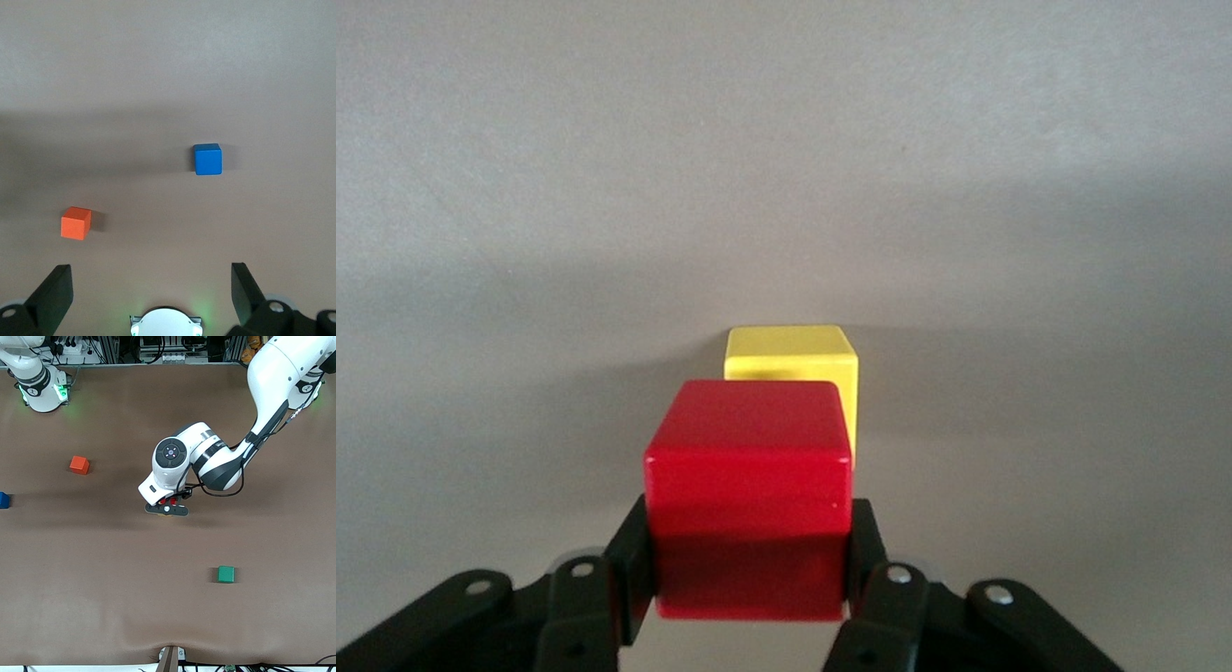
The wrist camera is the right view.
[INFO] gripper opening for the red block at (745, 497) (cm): 5.1
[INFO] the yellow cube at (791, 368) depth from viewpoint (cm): 20.8
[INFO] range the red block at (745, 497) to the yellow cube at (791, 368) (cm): 8.2
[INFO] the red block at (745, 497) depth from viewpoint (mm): 131
